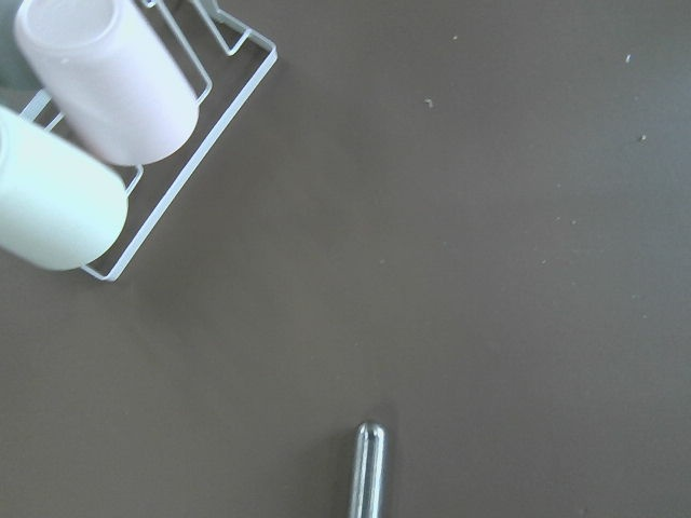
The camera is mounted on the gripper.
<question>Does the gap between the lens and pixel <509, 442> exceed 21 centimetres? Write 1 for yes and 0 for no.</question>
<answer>1</answer>
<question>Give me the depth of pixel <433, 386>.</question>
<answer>37.5 centimetres</answer>
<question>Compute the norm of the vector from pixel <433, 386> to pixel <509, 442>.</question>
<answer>6.9 centimetres</answer>
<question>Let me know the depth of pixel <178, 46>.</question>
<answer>40.7 centimetres</answer>
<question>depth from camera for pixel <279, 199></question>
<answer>39.2 centimetres</answer>
